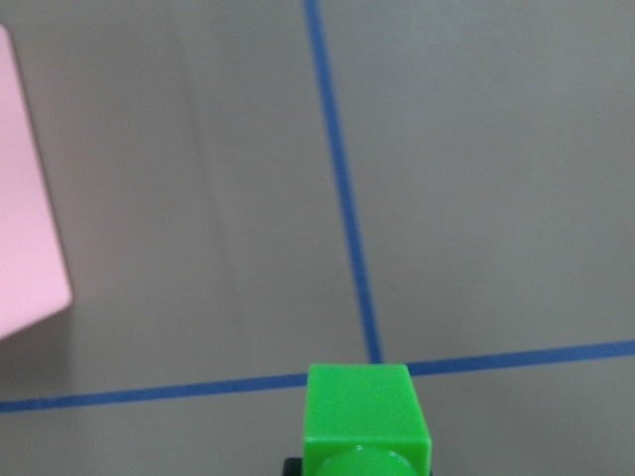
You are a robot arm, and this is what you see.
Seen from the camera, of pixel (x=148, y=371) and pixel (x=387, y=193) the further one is pixel (x=148, y=371).
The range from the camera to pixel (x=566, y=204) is 288mm.
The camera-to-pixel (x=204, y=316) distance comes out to 344mm.
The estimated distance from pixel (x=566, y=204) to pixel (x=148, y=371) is 322mm.
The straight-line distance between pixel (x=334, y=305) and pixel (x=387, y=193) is 86mm.
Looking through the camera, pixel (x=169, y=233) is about 343mm away.
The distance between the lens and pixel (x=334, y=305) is 323mm.
